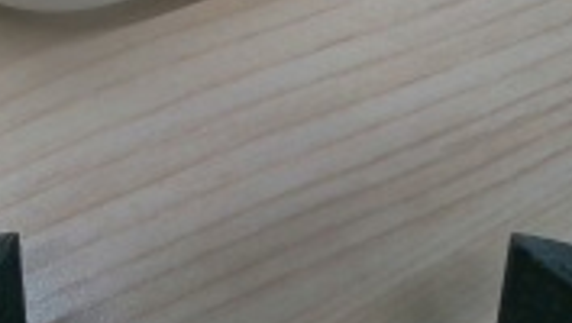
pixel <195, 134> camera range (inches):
4.9
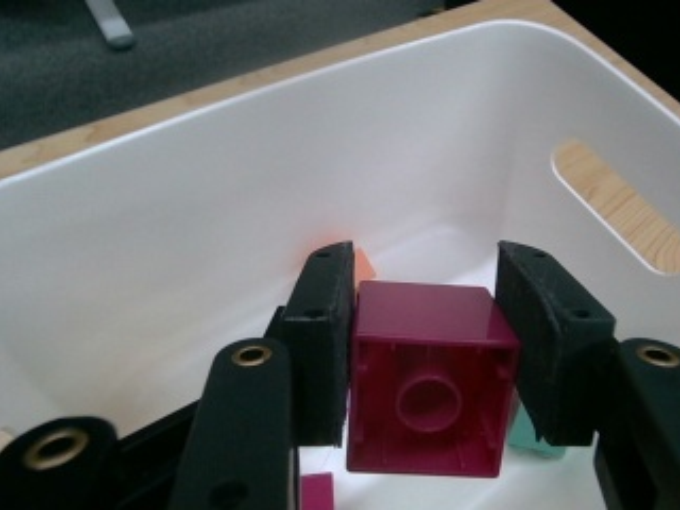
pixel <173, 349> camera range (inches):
9.8
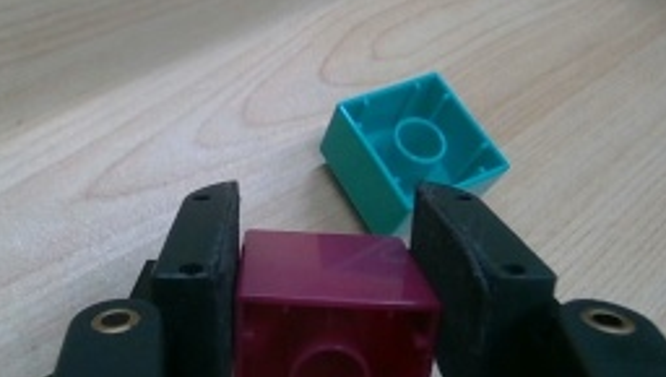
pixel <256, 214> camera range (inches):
5.5
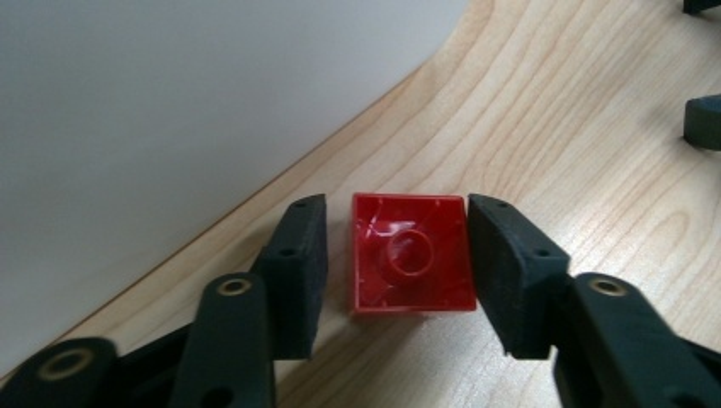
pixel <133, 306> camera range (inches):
4.1
